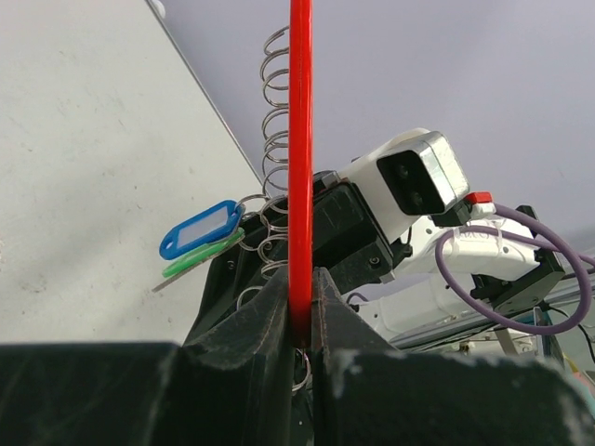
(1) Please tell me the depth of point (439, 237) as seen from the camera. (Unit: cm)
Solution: 40.3 cm, roughly.
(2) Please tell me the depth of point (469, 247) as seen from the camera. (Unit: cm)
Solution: 40.9 cm, roughly.
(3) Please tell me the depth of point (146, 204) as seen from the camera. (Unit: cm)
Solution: 56.0 cm, roughly.
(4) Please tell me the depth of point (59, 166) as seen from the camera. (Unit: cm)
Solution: 47.2 cm, roughly.
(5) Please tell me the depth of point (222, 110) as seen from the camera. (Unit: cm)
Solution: 89.1 cm, roughly.
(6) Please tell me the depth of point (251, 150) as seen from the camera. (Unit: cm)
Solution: 91.0 cm, roughly.
